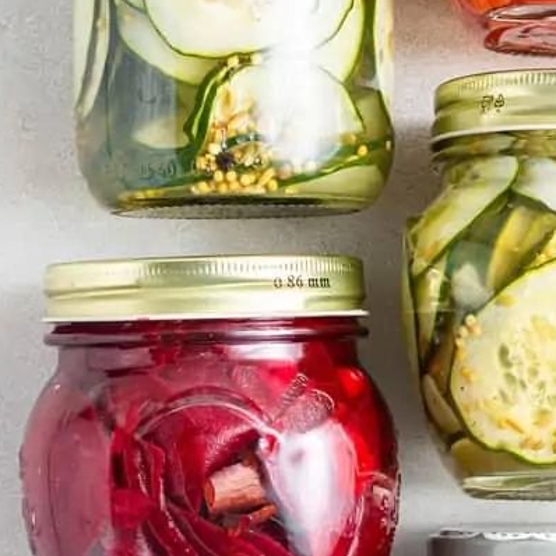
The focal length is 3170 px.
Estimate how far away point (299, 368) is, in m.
0.879
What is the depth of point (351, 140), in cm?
88.0
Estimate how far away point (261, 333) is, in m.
0.878
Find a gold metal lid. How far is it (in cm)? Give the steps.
Position in the image: (203, 288)
Edge pixels: (44, 291), (362, 285)
Apparent span = sqrt((362 - 44)^2 + (291 - 285)^2) = 318 px
Real span ≈ 8.8 cm
Depth = focal length * real span / apparent span = 3170 * 8.8 / 318 = 87.7 cm
